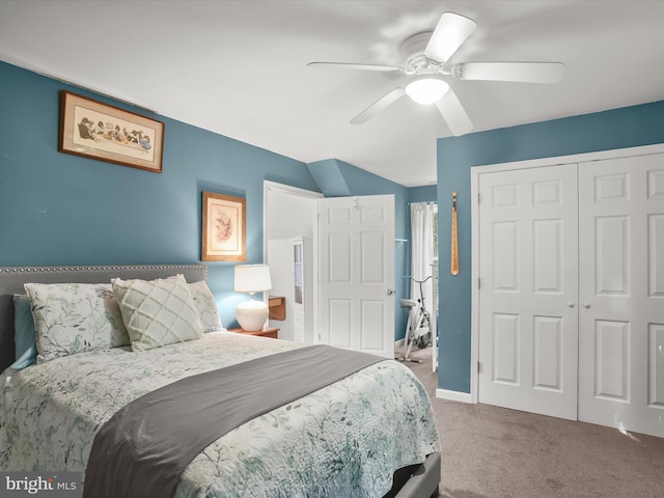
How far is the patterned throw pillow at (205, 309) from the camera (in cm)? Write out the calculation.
Edge pixels: (198, 281), (213, 331)
Real span ≈ 39.1 cm
Span in the image = sqrt((213 - 198)^2 + (331 - 281)^2) = 52 px
Focal length ≈ 380 px
Distance from the camera = focal length * real span / span in the image = 380 * 39.1 / 52 = 285.7 cm
